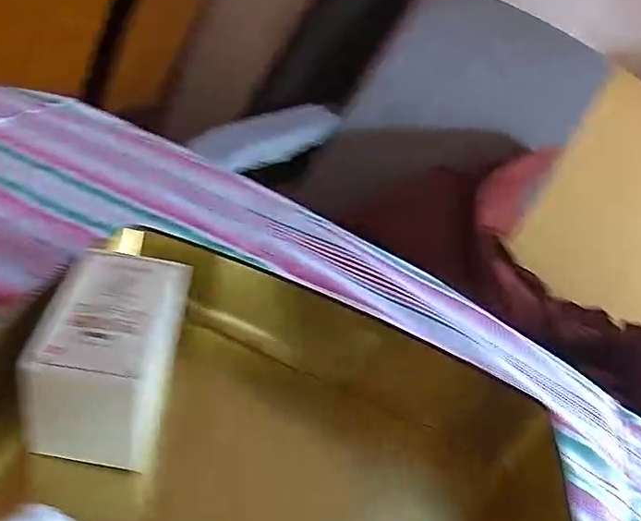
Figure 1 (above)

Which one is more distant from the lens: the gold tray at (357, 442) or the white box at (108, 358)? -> the gold tray
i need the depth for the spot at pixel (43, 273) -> 32.9 cm
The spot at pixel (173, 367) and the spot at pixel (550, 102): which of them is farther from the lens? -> the spot at pixel (550, 102)
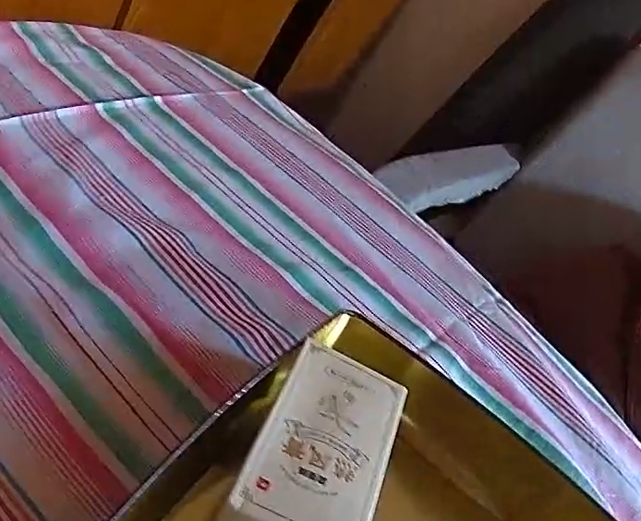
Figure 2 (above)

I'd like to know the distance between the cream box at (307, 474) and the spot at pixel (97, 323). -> 14.3 cm
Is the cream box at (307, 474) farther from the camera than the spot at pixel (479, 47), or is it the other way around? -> the spot at pixel (479, 47)
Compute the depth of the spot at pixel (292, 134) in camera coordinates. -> 54.7 cm
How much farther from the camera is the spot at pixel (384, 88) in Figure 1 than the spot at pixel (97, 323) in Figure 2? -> 74.6 cm
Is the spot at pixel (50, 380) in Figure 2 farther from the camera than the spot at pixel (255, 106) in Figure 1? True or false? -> false
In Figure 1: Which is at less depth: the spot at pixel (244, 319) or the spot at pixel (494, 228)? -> the spot at pixel (244, 319)
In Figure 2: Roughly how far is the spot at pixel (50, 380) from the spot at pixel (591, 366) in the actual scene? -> 64.6 cm
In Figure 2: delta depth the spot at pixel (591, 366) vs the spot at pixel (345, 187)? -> 15.5 cm
